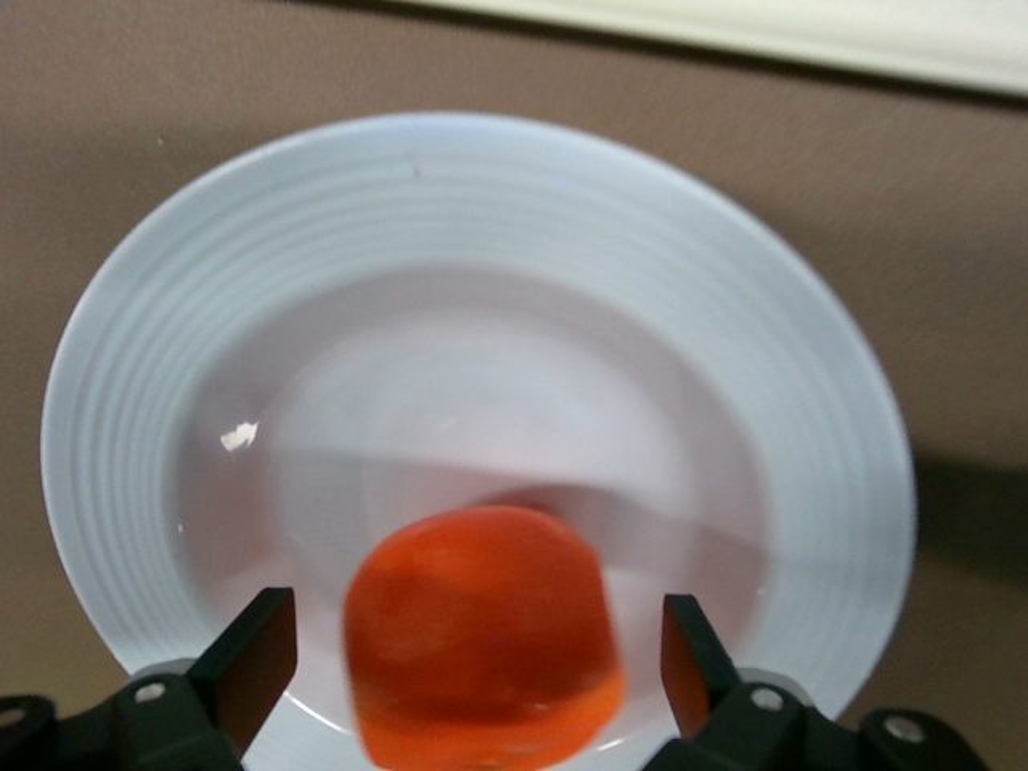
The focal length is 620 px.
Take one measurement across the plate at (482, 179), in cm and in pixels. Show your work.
Actual size ≈ 20.2 cm
Edges: (42, 442), (906, 442)
Size in the image = 906 − 42 = 864 px
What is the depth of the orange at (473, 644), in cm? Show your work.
Actual size ≈ 6.2 cm
Edges: (348, 672), (611, 615)
Size in the image = √((611 − 348)² + (672 − 615)²) = 269 px
Distance from the camera = focal length × actual size ÷ size in the image = 620 × 6.2 ÷ 269 = 14.3 cm
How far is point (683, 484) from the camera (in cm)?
16.4
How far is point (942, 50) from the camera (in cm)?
12.6
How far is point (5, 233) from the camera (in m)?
0.164
